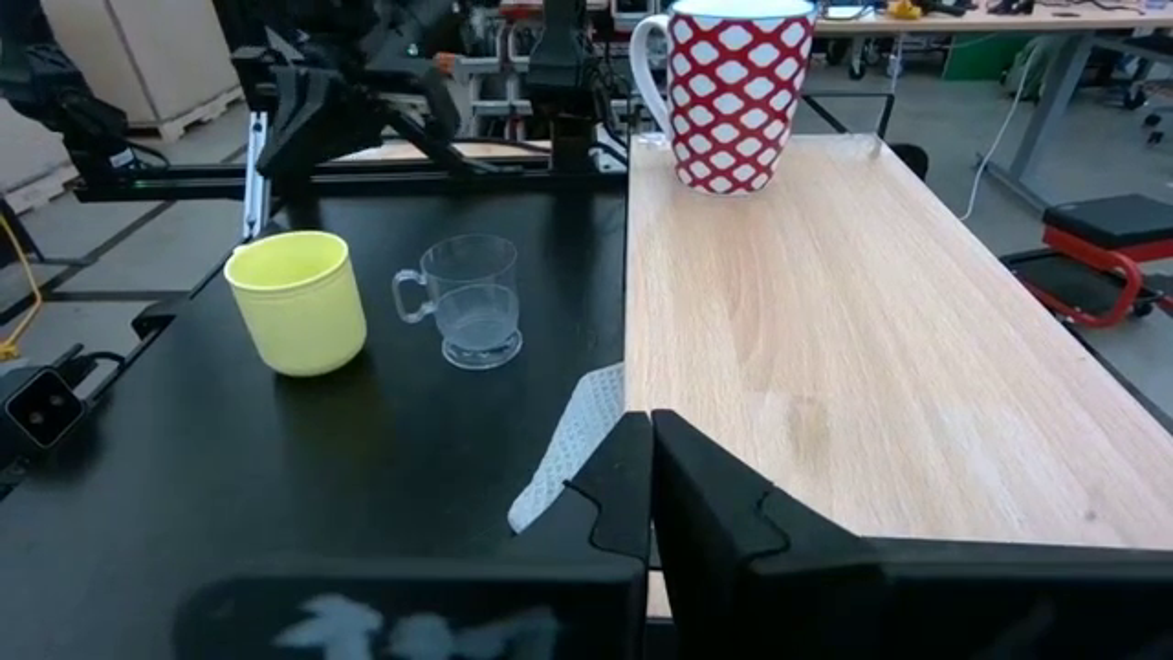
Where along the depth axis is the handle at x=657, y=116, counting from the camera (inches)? Maybe 15.6 inches.
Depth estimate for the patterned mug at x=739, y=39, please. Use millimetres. Looks like 309 millimetres.
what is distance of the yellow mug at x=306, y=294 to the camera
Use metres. Around 0.423 metres.
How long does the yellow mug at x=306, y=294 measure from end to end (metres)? About 0.115 metres, I think.
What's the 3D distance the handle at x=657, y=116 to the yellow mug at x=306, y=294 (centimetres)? Roughly 27.7 centimetres.
